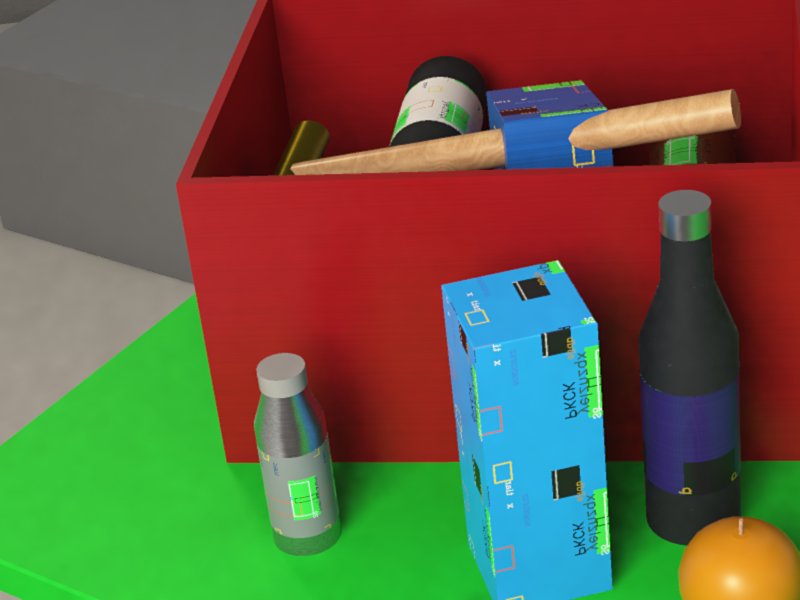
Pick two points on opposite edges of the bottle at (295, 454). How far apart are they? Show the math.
Physical size ~ 4.4 cm
Endpoints: (260, 460), (329, 449)
Size in pixels = sqrt((329 - 260)**2 + (460 - 449)**2) = 70 px
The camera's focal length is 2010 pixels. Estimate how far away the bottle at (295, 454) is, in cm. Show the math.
Distance from the camera = focal length * physical size / size in pixels = 2010 * 4.4 / 70 = 126.3 cm
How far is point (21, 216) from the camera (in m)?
3.128
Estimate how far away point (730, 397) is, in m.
1.208
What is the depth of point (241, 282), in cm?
129.7
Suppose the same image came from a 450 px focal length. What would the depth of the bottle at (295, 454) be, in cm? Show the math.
Distance from the camera = focal length * physical size / size in pixels = 450 * 4.4 / 70 = 28.3 cm
